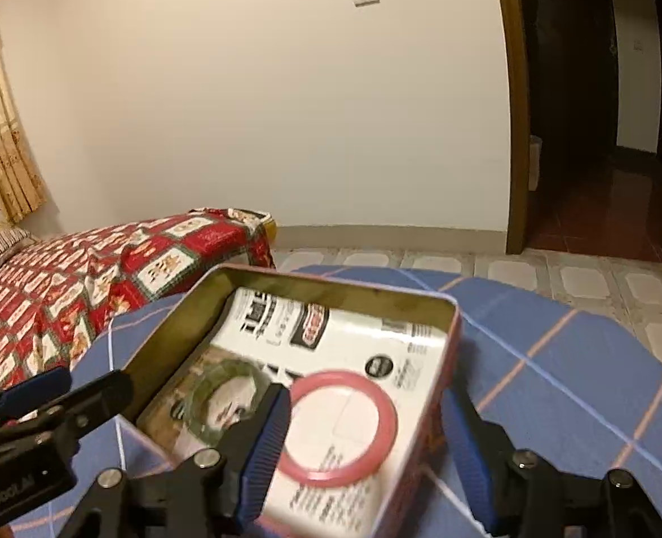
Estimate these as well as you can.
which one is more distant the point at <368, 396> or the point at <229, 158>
the point at <229, 158>
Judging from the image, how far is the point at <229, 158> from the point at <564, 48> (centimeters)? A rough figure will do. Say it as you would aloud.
two hundred forty-four centimetres
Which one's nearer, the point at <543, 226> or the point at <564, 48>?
the point at <543, 226>
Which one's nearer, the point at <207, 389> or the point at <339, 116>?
the point at <207, 389>
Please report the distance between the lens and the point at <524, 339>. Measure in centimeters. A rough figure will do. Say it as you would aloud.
twenty centimetres
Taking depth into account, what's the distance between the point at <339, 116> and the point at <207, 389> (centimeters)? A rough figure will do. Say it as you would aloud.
one hundred twenty centimetres
